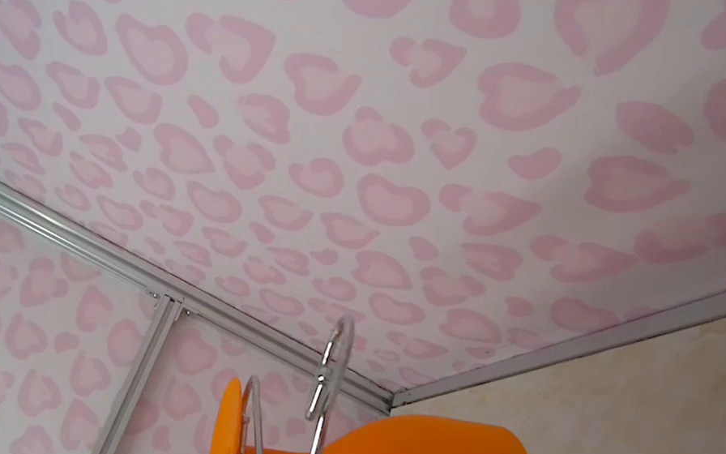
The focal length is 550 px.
The spot at x=88, y=321 sits deeper in the scene than the spot at x=396, y=43, by 32.4 cm.
The depth of the spot at x=666, y=211 is 49.3 cm.
The estimated depth of the spot at x=441, y=123 from the camera is 48.5 cm.
Of the two, the spot at x=262, y=234 and the spot at x=579, y=192, the farther is the spot at x=262, y=234.
From the lens, the spot at x=330, y=178 is about 56.8 cm away.
